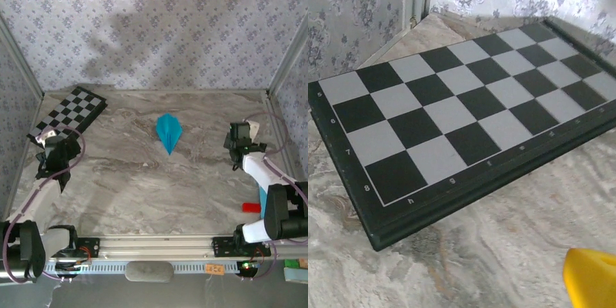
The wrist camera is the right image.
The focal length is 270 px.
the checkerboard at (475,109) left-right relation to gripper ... right
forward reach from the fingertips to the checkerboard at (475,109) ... 205mm
